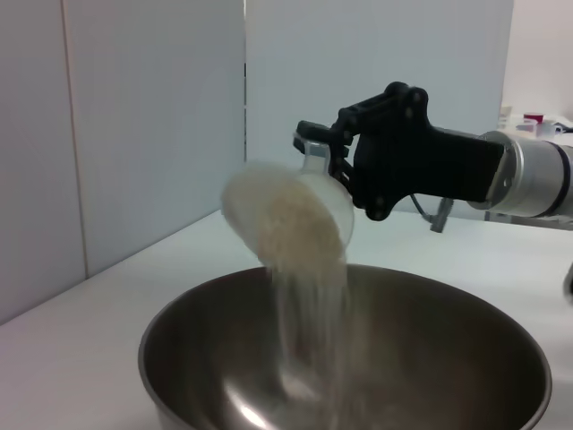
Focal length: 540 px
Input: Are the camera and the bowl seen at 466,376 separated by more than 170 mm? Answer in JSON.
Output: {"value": true}
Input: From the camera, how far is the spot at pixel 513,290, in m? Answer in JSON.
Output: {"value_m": 0.584}
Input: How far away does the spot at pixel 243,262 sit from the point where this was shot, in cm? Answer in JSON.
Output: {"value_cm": 65.6}
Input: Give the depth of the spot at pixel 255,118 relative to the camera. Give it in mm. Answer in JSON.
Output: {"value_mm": 901}
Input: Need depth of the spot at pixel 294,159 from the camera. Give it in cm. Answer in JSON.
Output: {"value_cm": 90.2}
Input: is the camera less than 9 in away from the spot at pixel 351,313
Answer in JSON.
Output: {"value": false}
